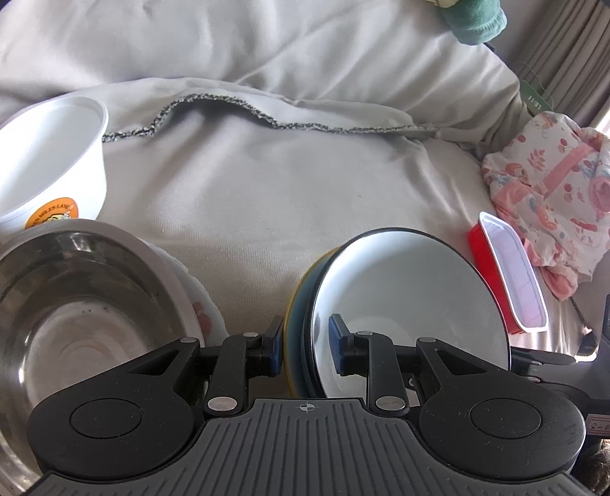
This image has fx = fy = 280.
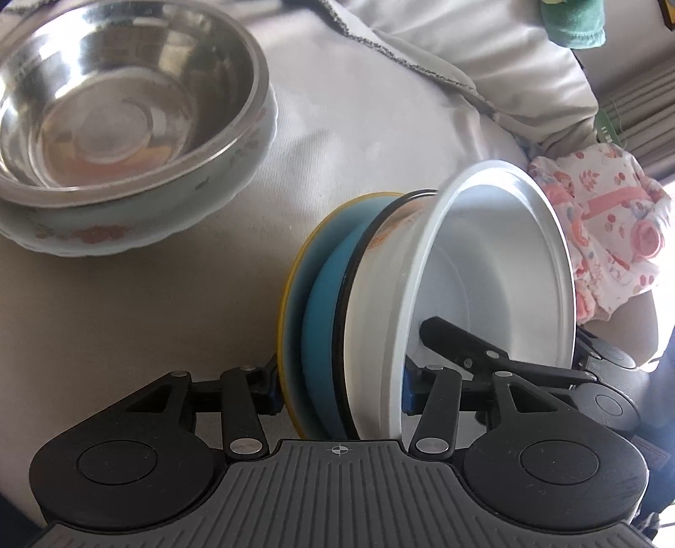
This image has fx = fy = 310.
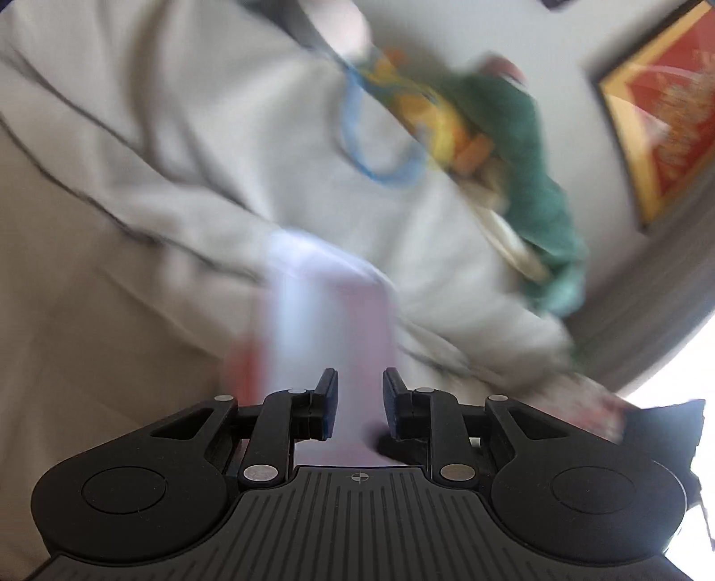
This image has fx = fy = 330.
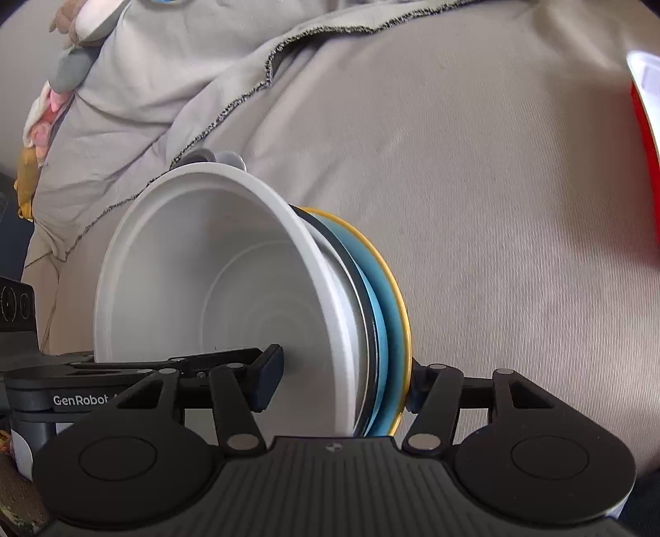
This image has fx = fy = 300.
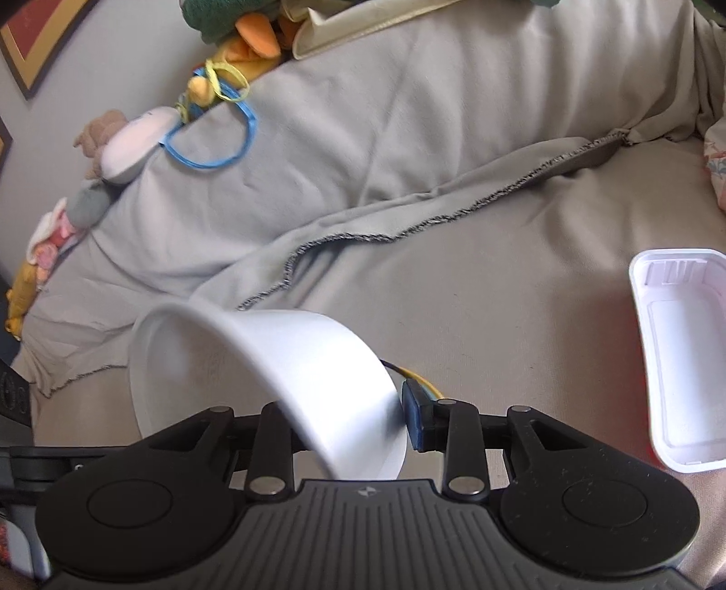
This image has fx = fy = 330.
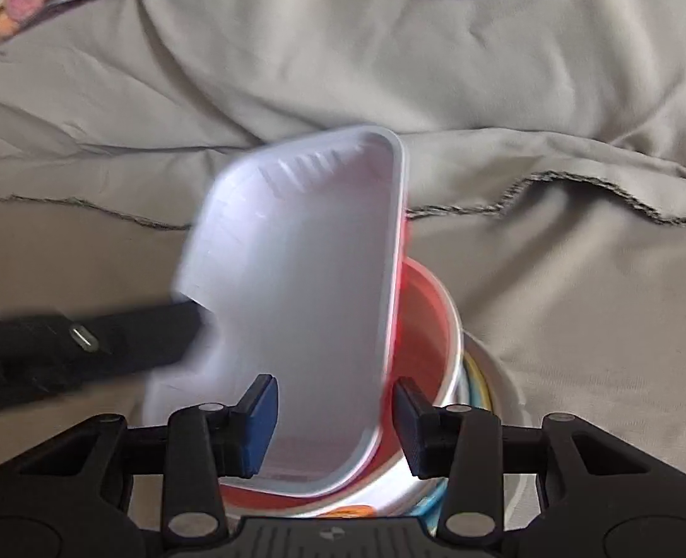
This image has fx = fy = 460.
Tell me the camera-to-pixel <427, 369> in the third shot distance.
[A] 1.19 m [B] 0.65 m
B
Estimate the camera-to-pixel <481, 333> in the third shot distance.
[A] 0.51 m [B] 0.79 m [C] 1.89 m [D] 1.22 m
B
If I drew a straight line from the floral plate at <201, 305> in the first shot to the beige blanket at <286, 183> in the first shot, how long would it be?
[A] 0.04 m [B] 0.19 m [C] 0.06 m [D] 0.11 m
B
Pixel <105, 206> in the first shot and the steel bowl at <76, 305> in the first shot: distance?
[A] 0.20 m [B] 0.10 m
B
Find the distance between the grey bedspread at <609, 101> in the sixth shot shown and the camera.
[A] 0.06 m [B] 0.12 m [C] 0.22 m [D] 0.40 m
D
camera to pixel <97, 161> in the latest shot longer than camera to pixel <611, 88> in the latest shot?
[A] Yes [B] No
A
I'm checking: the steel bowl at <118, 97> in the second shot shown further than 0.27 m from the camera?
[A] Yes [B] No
B
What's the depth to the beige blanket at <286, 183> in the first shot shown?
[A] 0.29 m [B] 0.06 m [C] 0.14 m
A
